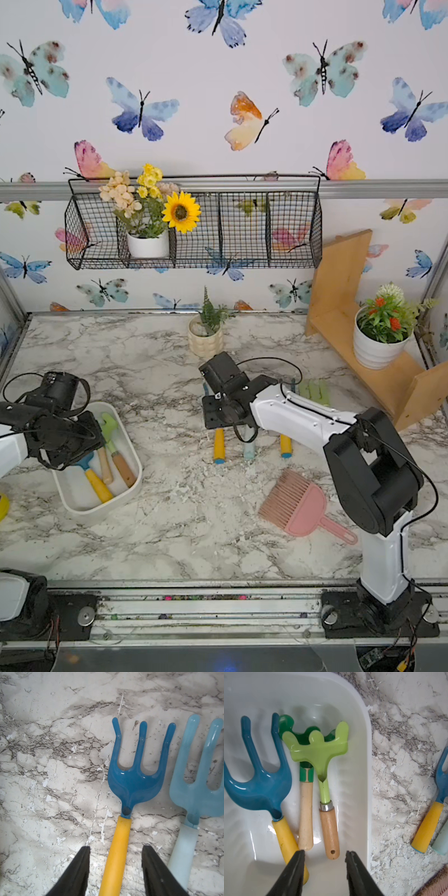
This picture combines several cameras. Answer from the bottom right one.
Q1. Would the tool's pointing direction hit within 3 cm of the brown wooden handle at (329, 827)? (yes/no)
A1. no

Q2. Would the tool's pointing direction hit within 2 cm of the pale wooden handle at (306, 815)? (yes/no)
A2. no

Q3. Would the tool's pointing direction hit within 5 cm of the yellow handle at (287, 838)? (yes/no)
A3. no

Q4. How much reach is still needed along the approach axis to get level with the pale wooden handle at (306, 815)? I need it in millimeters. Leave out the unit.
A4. 73

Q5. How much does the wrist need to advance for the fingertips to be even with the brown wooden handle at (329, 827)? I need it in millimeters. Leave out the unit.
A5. 72

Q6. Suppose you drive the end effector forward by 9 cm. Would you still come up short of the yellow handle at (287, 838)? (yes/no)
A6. no

